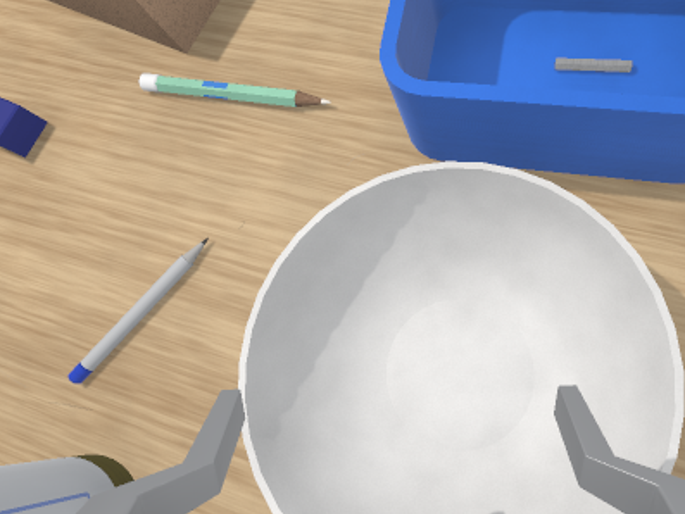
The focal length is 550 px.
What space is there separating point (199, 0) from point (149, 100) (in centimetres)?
6.7

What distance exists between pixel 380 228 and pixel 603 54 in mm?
151

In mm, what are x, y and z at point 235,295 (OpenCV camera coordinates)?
(-55, 20, 299)

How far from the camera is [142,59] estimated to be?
359 millimetres

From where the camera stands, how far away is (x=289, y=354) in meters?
0.247

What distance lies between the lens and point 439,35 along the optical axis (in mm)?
299

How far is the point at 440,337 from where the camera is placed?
257mm

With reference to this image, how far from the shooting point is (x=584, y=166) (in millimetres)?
249

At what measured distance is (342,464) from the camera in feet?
0.789

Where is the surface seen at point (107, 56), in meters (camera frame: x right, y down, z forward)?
(-0.147, -0.128, 0.368)

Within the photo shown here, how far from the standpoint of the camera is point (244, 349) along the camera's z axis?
23.1cm

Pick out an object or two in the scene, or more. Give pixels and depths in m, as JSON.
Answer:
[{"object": "block", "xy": [6, 125], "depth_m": 0.346}, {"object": "pencil", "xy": [228, 90], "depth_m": 0.322}, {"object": "bowl", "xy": [452, 363], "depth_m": 0.253}, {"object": "pen", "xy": [135, 316], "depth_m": 0.305}, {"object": "bin", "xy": [590, 0], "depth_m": 0.268}]

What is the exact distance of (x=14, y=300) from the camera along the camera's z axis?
33.9 centimetres
